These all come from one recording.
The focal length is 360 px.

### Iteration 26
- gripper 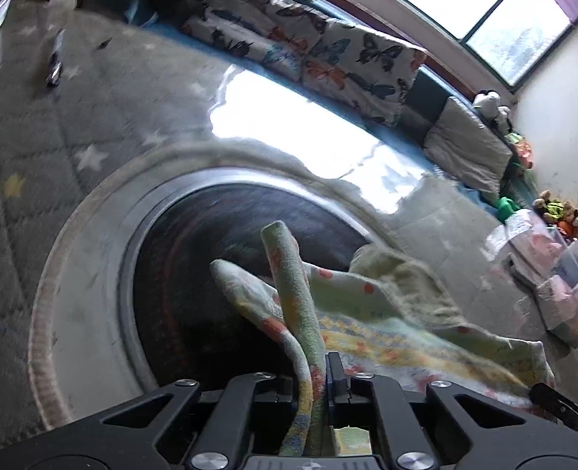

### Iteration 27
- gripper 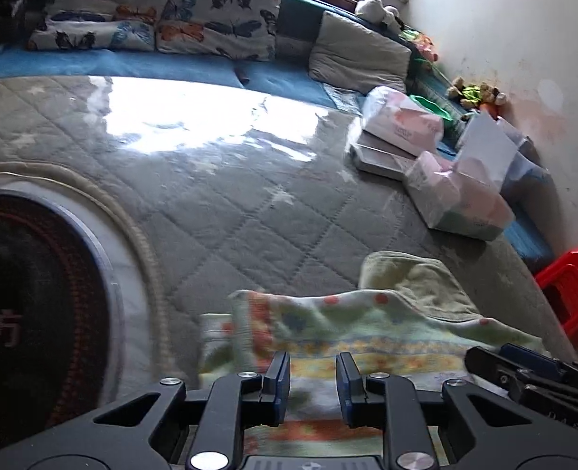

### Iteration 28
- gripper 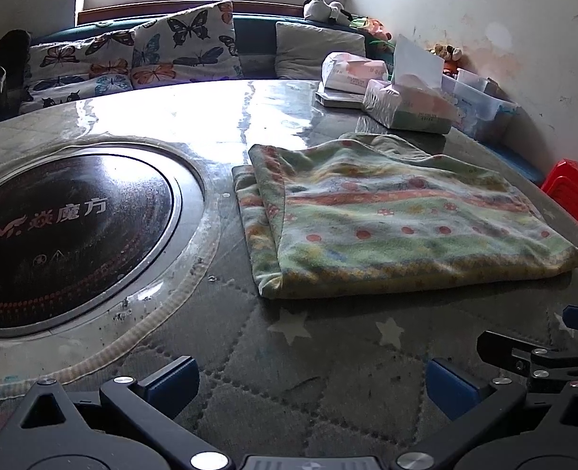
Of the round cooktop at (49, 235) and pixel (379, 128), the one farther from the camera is pixel (379, 128).
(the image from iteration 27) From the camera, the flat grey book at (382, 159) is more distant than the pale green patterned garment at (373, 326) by twenty-two centimetres.
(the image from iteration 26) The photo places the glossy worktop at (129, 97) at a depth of twenty-nine centimetres.
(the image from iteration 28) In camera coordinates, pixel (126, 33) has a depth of one hundred forty-six centimetres.
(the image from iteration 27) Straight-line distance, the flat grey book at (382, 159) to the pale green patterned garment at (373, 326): twenty-eight centimetres.
